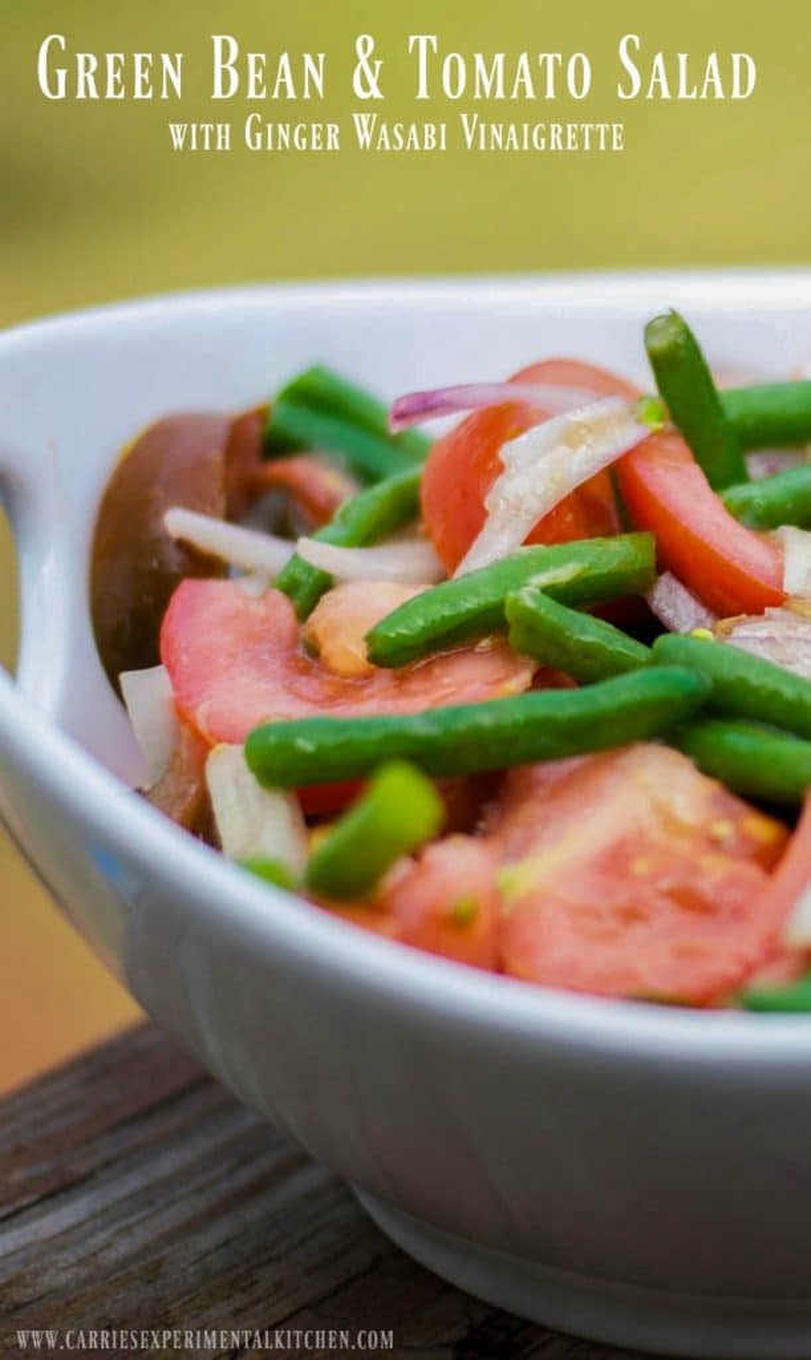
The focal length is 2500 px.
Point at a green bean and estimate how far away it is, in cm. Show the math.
Location: (477, 732)
Edges: (248, 760), (705, 695)
Size in the image = √((705 - 248)² + (760 - 695)²) = 462 px
Physical size ≈ 5.0 cm
Distance = focal length · physical size / size in the image = 2500 · 5.0 / 462 = 27.1 cm
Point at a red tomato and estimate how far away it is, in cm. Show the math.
Location: (288, 681)
Edges: (161, 652), (524, 687)
Size in the image = √((524 - 161)² + (687 - 652)²) = 365 px
Physical size ≈ 4.5 cm
Distance = focal length · physical size / size in the image = 2500 · 4.5 / 365 = 30.8 cm
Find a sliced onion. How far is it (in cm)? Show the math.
Location: (483, 399)
Edges: (392, 407), (592, 393)
Size in the image = √((592 - 392)² + (407 - 393)²) = 200 px
Physical size ≈ 2.8 cm
Distance = focal length · physical size / size in the image = 2500 · 2.8 / 200 = 35.0 cm
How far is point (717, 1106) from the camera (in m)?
0.231
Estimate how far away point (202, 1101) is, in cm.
34.2
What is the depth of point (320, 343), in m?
0.390
